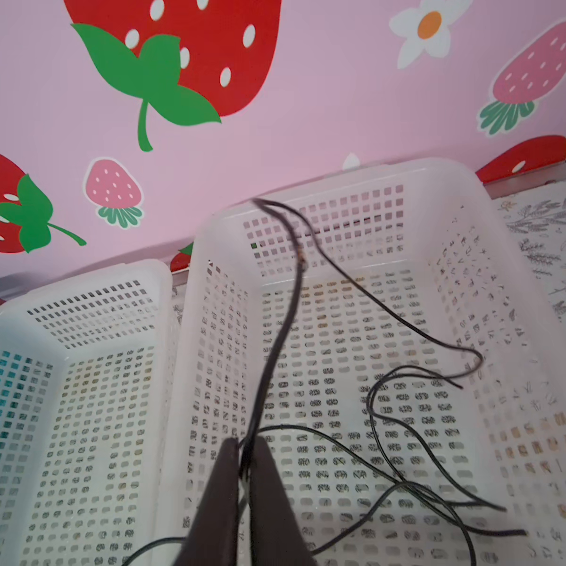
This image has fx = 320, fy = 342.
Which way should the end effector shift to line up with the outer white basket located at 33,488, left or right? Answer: Relative to the end effector, the outer white basket located at 33,488 falls on the left.
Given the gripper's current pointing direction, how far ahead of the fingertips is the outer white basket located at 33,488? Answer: Measured along the approach axis, the fingertips are short of the outer white basket located at 33,488 by 0.164 meters.
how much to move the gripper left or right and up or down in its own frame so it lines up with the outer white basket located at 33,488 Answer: The sideways and vertical offset from the gripper's axis to the outer white basket located at 33,488 is 0.240 meters to the left and 0.284 meters down.
